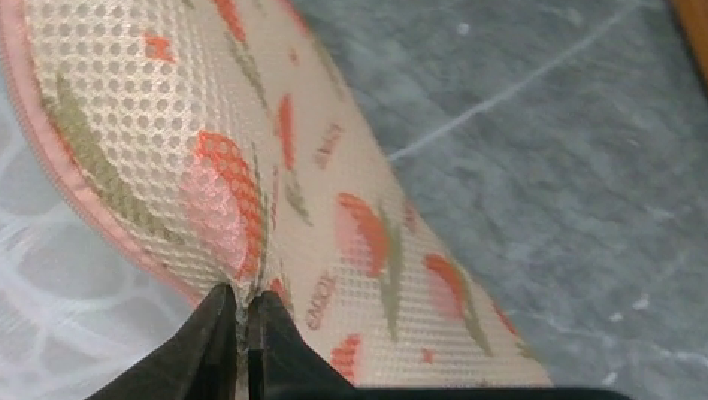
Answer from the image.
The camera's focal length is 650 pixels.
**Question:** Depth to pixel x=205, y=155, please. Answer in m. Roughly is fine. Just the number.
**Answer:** 0.14

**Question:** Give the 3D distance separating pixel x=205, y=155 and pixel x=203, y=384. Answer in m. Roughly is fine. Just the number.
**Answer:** 0.06

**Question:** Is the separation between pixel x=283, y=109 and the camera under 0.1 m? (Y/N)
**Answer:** N

